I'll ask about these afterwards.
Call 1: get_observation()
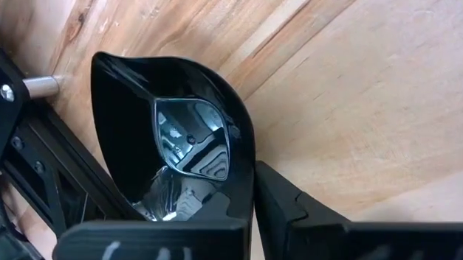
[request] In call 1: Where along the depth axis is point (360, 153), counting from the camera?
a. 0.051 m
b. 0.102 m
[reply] b. 0.102 m
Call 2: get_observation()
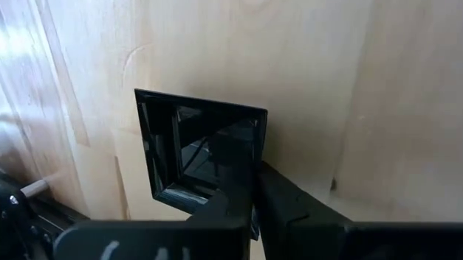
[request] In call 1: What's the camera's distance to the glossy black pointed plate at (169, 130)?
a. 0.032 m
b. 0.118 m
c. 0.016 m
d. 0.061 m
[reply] b. 0.118 m
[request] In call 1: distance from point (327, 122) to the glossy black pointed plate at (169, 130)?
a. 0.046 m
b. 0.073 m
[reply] b. 0.073 m
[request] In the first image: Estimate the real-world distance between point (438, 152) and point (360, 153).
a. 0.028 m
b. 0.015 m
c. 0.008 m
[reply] a. 0.028 m
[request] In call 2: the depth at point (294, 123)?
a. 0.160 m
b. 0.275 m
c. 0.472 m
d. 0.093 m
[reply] d. 0.093 m
